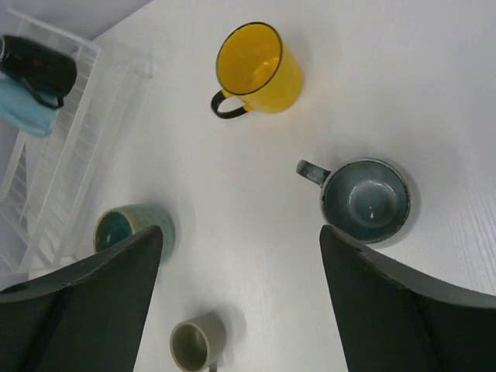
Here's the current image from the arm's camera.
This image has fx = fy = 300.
- Please compare the teal mug located at (119, 222) and the grey-blue mug located at (366, 197) and say which is nearer to the camera.
= grey-blue mug
- Do you think the black cup located at (47, 71) or the yellow mug located at (259, 71) is closer to the camera?
= yellow mug
- Find the real distance, not the image one, between the light blue cup located at (33, 118) and the black cup located at (47, 71). I need it in inches. Digits only.
= 3.7
- Determine the distance from the yellow mug located at (259, 71) to the teal mug located at (119, 222). I need it in inches. Digits only.
= 12.3
- Width across the yellow mug located at (259, 71), please. I need it in inches. Digits only.
= 3.9
